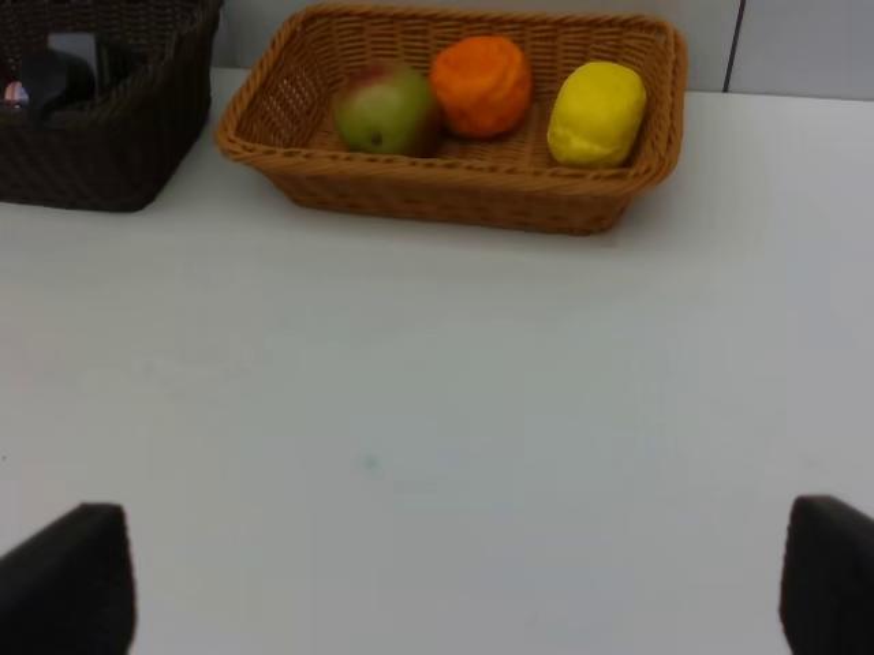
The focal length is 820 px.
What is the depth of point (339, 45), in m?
0.650
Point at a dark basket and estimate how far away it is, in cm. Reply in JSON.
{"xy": [96, 164], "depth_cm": 54.7}
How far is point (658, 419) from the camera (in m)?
0.446
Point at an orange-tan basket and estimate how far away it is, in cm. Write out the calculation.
Pixel: (451, 191)
Edge pixels: (225, 107), (681, 129)
Span in the image = sqrt((681 - 225)^2 + (129 - 107)^2) = 457 px
Real span: about 29.8 cm
Distance = focal length * real span / span in the image = 820 * 29.8 / 457 = 53.5 cm
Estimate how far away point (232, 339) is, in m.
0.515
